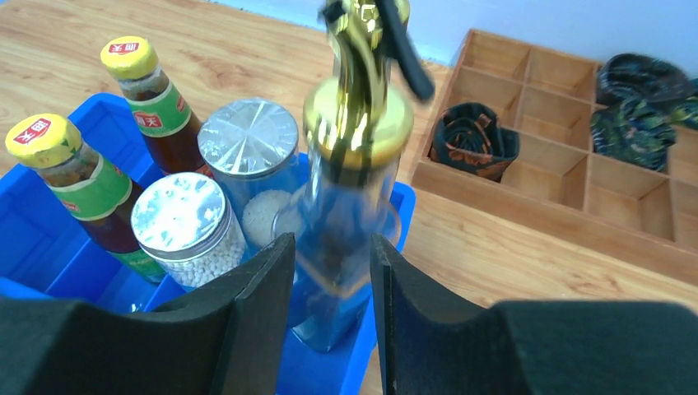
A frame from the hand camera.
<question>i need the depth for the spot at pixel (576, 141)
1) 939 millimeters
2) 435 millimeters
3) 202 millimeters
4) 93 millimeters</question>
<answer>2</answer>
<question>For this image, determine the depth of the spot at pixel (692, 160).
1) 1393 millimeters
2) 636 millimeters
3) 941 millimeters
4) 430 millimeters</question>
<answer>4</answer>
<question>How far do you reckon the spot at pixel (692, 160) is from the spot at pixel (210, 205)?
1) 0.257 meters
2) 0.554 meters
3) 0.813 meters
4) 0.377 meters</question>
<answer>2</answer>
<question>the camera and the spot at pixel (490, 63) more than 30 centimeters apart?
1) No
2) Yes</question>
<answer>2</answer>
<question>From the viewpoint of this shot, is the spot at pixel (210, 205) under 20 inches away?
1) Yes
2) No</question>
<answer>1</answer>
